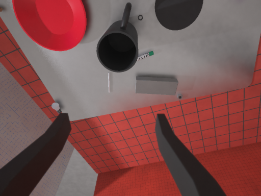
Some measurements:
the nut at column 180, row 97 → the block at column 156, row 86 length (cm) = 8.7
the coaster at column 177, row 12 depth estimate (cm) = 31.4
depth at the nut at column 180, row 97 (cm) = 42.6
far object the mug at column 119, row 45 vs the point at column 38, row 80 = point at column 38, row 80
the point at column 195, row 31 depth (from camera) (cm) = 33.6
